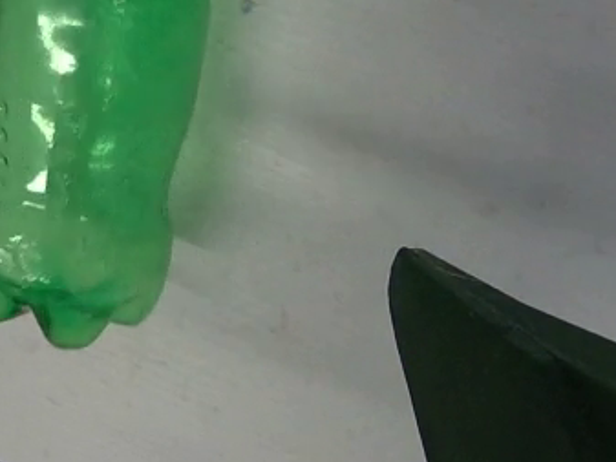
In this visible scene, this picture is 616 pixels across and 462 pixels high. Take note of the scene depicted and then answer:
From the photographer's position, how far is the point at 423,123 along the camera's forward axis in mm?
216

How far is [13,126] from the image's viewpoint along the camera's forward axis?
16.4cm

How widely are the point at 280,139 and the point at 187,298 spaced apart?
0.224 ft

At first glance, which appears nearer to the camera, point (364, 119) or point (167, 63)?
point (167, 63)

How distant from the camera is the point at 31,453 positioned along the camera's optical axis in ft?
0.969

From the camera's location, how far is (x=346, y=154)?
223mm

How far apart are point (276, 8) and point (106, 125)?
6.9cm

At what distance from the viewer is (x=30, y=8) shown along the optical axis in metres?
0.155

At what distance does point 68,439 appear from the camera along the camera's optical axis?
0.289 m

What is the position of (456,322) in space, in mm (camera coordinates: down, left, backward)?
(14, -23, -120)

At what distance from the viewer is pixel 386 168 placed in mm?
224

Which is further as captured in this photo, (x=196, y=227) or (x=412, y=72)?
(x=196, y=227)

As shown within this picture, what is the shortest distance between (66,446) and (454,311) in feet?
0.731

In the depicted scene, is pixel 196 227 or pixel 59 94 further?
pixel 196 227

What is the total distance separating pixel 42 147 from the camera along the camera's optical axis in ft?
0.540

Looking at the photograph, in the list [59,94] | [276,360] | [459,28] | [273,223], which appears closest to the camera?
[59,94]

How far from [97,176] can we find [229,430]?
13.7 cm

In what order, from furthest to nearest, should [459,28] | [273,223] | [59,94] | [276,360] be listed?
[276,360] > [273,223] > [459,28] > [59,94]

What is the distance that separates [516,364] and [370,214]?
13.3cm

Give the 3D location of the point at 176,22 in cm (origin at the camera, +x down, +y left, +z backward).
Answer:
(-5.1, 3.2, -16.9)

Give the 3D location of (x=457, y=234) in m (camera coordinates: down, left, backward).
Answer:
(0.001, -0.045, -0.230)

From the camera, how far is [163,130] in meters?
0.179

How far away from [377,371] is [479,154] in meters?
0.083
